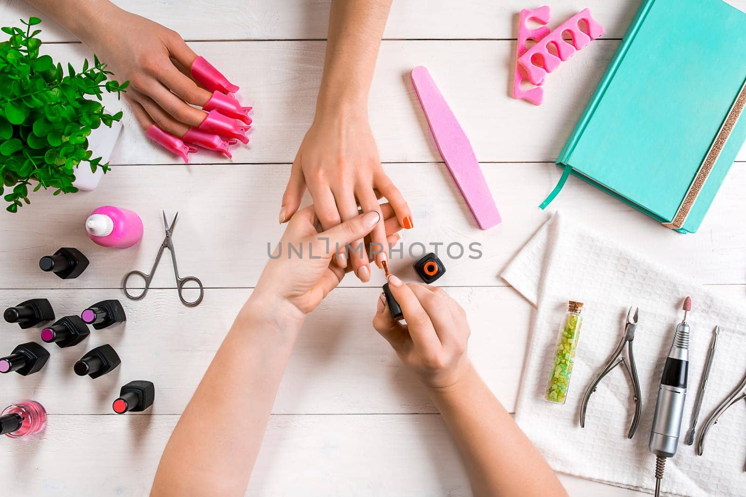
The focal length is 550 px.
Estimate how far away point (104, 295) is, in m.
0.57
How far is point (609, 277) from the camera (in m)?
0.56
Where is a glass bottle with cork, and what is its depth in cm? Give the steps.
Position in the image: (565, 354)
Edges: (554, 402), (576, 302)
Size in pixels = √((576 - 554)² + (402 - 302)²) = 102 px
Physical size ≈ 10.2 cm
Distance from the camera = focal length · physical size / size in pixels = 550 · 10.2 / 102 = 55.0 cm
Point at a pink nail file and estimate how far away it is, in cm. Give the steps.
Position in the image: (455, 149)
Edges: (416, 67), (492, 225)
Size in pixels = √((492 - 416)² + (225 - 67)²) = 175 px
Physical size ≈ 17.8 cm
Distance from the camera = focal length · physical size / size in pixels = 550 · 17.8 / 175 = 55.9 cm
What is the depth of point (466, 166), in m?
0.56
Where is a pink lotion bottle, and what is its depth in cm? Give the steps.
Position in the image: (114, 227)
Edges: (86, 223), (141, 230)
Size in pixels = √((141 - 86)² + (230 - 223)²) = 55 px
Physical size ≈ 5.4 cm
Distance from the camera = focal length · physical size / size in pixels = 550 · 5.4 / 55 = 54.0 cm
